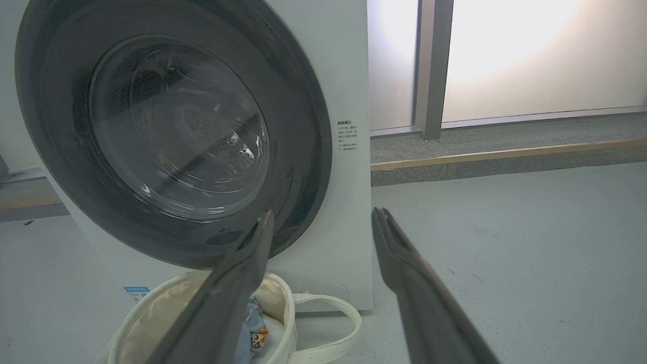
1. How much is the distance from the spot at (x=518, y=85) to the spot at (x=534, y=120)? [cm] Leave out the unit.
21.6
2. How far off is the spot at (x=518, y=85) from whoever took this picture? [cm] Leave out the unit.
119.6
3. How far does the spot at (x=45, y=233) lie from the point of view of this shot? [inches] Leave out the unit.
44.3
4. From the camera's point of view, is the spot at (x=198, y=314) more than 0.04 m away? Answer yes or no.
yes
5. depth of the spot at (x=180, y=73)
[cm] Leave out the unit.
38.3
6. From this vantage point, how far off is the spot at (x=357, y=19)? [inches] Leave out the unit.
12.3
